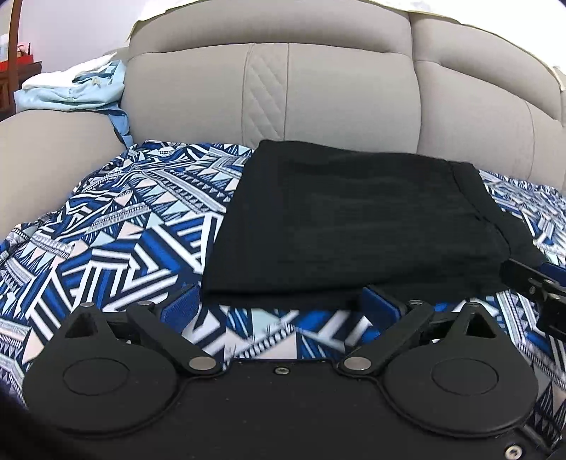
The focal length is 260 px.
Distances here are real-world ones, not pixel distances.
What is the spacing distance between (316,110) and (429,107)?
27.0cm

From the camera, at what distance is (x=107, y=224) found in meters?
0.242

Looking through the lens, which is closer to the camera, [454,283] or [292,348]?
[292,348]

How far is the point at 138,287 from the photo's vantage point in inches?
6.88

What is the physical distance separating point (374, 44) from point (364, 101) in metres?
0.157

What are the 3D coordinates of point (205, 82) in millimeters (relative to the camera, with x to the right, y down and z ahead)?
(-154, -284, 468)

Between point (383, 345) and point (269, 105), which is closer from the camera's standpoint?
point (383, 345)

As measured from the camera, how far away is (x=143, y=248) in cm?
21.2

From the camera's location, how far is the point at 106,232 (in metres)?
0.229

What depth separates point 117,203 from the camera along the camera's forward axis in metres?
0.286

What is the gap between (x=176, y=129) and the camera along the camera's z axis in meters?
0.500

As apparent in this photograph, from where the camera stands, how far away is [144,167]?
0.403 m

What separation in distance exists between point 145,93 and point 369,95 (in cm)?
48.4

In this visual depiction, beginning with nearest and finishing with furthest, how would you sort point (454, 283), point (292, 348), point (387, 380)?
point (387, 380)
point (292, 348)
point (454, 283)

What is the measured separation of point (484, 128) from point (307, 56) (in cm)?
44.9

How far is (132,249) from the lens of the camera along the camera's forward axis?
0.211 meters

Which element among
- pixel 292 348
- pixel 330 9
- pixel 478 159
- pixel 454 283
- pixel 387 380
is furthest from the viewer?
pixel 478 159

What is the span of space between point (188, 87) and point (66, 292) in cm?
46.1

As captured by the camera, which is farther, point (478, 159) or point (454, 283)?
point (478, 159)

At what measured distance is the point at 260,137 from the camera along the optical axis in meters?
0.494

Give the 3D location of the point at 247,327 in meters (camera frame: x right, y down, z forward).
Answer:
(-0.021, 0.067, 0.157)

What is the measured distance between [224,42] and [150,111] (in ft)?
0.732

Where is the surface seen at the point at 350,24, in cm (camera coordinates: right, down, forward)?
(15.1, -42.7, 43.8)
